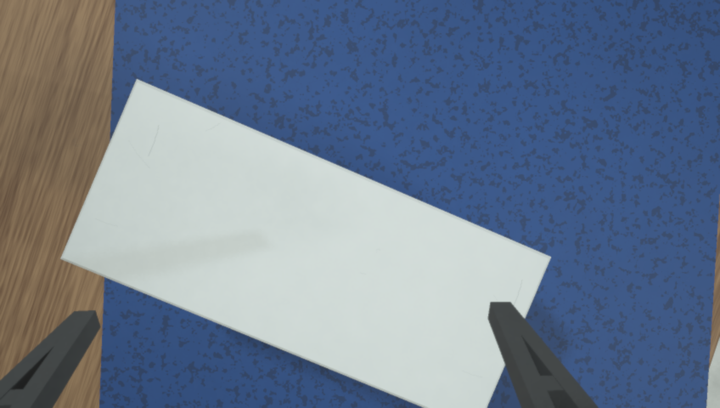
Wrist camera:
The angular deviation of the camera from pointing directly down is 3°.
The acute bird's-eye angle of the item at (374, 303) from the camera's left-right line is 23°.
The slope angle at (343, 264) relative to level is 0°.
